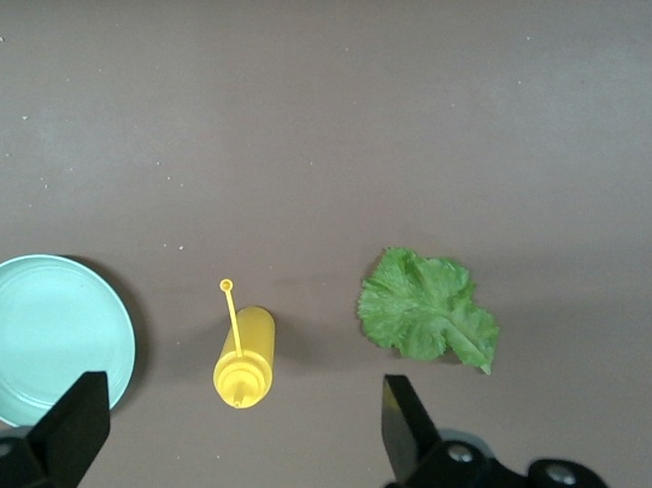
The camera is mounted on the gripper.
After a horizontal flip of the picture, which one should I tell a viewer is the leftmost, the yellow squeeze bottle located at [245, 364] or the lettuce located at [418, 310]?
the lettuce

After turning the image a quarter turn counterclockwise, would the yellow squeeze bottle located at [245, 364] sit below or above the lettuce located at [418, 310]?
below

